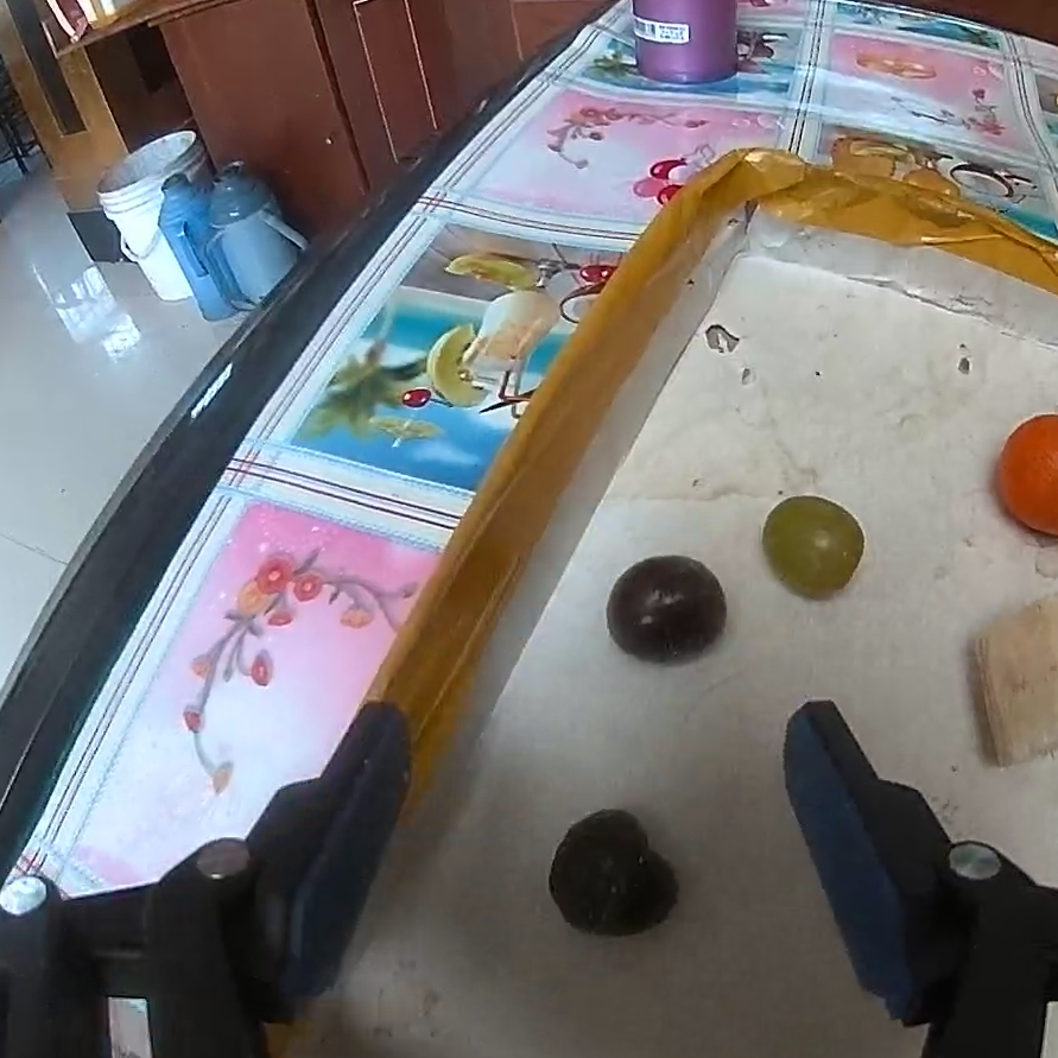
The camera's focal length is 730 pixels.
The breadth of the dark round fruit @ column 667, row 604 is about 28 millimetres.
